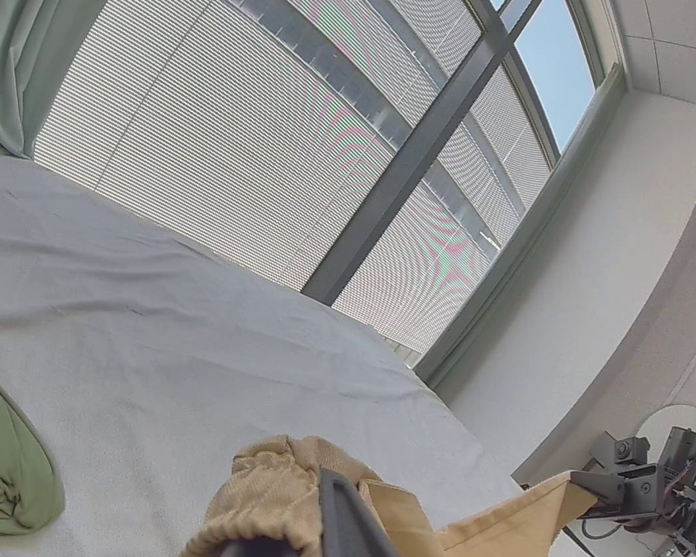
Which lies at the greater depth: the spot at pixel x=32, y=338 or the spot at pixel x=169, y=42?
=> spot at pixel x=169, y=42
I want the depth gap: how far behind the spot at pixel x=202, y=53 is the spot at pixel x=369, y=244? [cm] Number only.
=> 62.6
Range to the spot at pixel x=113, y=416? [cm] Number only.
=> 30.1
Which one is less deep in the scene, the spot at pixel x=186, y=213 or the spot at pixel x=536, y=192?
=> spot at pixel x=186, y=213
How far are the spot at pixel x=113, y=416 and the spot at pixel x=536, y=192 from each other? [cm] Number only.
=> 246.6
